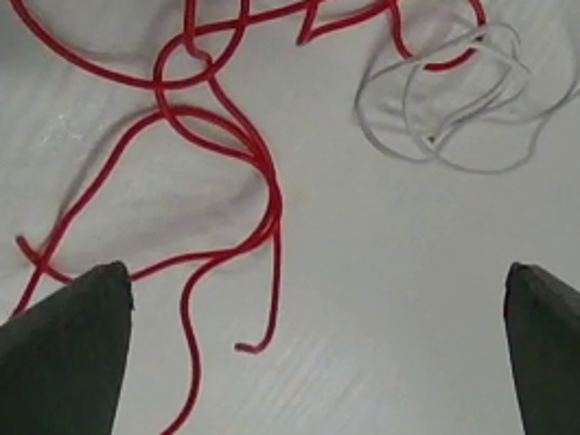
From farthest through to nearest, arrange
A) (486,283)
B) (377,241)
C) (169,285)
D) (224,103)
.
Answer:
(486,283), (377,241), (169,285), (224,103)

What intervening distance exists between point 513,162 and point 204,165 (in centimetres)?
9.3

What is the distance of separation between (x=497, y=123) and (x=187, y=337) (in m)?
0.101

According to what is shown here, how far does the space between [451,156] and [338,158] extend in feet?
0.117

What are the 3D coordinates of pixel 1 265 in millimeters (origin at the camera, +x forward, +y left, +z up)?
(194, 64, -11)

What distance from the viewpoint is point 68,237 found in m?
0.196

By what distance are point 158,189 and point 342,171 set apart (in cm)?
4.8

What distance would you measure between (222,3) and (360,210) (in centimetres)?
7.6

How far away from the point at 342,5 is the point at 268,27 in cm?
1.7

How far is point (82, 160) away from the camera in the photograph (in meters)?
0.185

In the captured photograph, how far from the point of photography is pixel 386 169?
8.77 inches

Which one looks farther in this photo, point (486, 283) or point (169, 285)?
point (486, 283)

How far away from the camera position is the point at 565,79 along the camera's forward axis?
0.229 meters

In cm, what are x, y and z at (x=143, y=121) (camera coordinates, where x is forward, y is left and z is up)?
(18.5, 3.1, 2.1)

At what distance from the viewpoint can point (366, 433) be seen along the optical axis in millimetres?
297

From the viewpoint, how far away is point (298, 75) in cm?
19.4

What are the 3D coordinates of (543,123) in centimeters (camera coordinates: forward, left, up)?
(23.6, -7.1, 2.6)

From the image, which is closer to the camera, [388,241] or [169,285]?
[169,285]

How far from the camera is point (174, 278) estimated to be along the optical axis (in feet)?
0.712

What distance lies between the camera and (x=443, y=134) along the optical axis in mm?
223

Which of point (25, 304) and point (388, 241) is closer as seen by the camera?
point (25, 304)

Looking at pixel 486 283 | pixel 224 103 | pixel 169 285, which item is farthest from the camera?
pixel 486 283

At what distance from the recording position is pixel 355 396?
28.0cm
